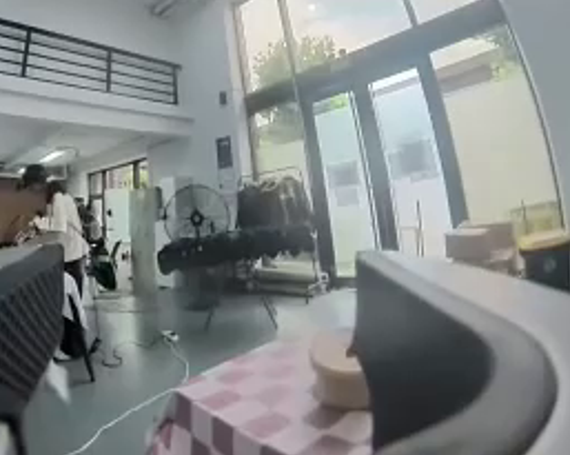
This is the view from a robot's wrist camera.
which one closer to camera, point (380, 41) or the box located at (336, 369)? the box located at (336, 369)
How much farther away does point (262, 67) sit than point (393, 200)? 0.70 m
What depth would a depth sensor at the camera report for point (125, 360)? 2.53 m
